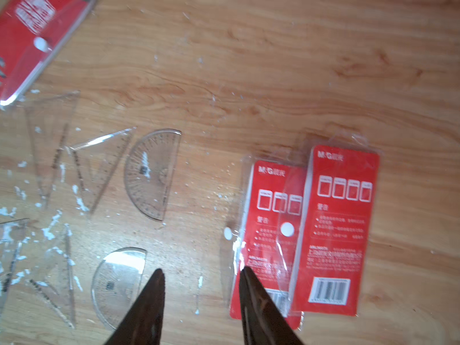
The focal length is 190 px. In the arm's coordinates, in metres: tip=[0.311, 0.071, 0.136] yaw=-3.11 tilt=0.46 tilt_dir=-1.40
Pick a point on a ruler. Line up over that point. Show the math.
Ruler: at (153, 156)
Where the gripper would land: (212, 214)
Offset right in the image ≈ -0.069 m
Offset up in the image ≈ 0.063 m
Image right, in the arm's axes = (cos(yaw), sin(yaw)) = (cos(-3.11), sin(-3.11)) = (-1.000, -0.032)
Image up, in the arm's axes = (-sin(yaw), cos(yaw)) = (0.032, -1.000)
Move = offset right · image right + offset up · image up = -0.069 · (-1.000, -0.032) + 0.063 · (0.032, -1.000) = (0.071, -0.061) m
Target = tip + move = (0.311, 0.071) + (0.071, -0.061) = (0.382, 0.010) m
Length of the move = √(0.071² + (-0.061)²) = 0.094 m
Lined up already (within 0.02 m)? 0.094 ≥ 0.02, so no
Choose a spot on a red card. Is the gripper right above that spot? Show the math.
Red card: at (271, 217)
Where the gripper would land: (212, 214)
Offset right in the image ≈ 0.062 m
Offset up in the image ≈ 0.003 m
Image right, in the arm's axes = (cos(yaw), sin(yaw)) = (cos(-3.11), sin(-3.11)) = (-1.000, -0.032)
Image up, in the arm's axes = (-sin(yaw), cos(yaw)) = (0.032, -1.000)
Move = offset right · image right + offset up · image up = 0.062 · (-1.000, -0.032) + 0.003 · (0.032, -1.000) = (-0.062, -0.005) m
Target = tip + move = (0.311, 0.071) + (-0.062, -0.005) = (0.249, 0.066) m
Length of the move = √((-0.062)² + (-0.005)²) = 0.062 m
Lined up (within 0.02 m)? 0.062 ≥ 0.02, so no
